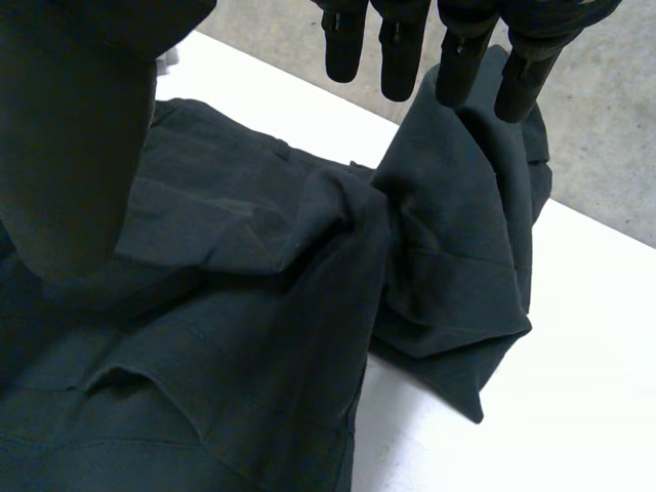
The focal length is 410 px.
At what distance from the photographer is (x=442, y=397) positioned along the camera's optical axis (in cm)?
24.6

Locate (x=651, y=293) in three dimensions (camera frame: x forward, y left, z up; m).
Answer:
(0.459, -0.375, -0.059)

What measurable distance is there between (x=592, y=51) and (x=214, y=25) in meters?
0.686

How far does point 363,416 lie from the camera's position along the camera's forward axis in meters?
0.224

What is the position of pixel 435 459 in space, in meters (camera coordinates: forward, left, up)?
(0.215, -0.059, -0.117)

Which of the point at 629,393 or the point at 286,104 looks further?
the point at 286,104

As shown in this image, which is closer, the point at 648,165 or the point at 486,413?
the point at 486,413

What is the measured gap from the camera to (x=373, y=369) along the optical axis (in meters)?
0.249

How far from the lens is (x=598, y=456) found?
0.802 feet

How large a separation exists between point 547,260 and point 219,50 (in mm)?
633

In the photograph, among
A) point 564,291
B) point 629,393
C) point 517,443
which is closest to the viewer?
point 517,443

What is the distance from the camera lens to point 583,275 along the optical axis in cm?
44.3

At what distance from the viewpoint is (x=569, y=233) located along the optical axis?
0.531 m

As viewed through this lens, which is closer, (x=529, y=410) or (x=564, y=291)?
(x=529, y=410)

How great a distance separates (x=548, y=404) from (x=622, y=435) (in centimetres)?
5.1

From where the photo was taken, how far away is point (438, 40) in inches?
24.91

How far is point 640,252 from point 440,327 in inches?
18.75

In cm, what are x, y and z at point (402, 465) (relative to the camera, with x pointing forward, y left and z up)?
(20.8, -4.0, -11.6)

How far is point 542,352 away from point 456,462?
5.50 inches

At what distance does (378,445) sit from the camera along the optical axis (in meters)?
0.214

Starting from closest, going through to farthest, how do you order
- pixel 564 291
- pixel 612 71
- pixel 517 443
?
pixel 517 443 < pixel 564 291 < pixel 612 71

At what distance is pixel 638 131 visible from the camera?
54.7 cm

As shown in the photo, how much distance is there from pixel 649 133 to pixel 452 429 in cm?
54.5
